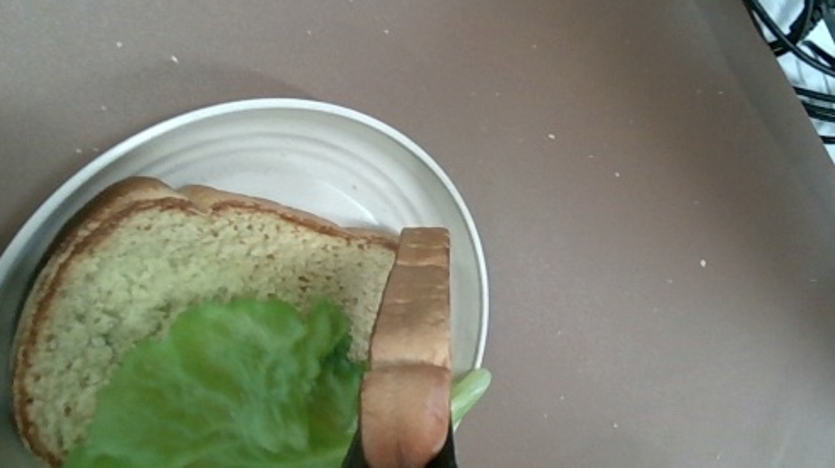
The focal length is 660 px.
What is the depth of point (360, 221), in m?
0.280
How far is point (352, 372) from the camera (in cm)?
23.9
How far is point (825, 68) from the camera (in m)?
0.463
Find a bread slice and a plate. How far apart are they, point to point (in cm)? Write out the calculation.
Bread slice: at (153, 250), depth ≈ 21.5 cm
Plate: at (333, 163), depth ≈ 26.3 cm
Difference across the image ≈ 6.0 cm
Depth difference = 26.3 − 21.5 = 4.8 cm
Total distance = √(difference across the image² + depth difference²) = √(6.0² + 4.8²) = 7.7 cm
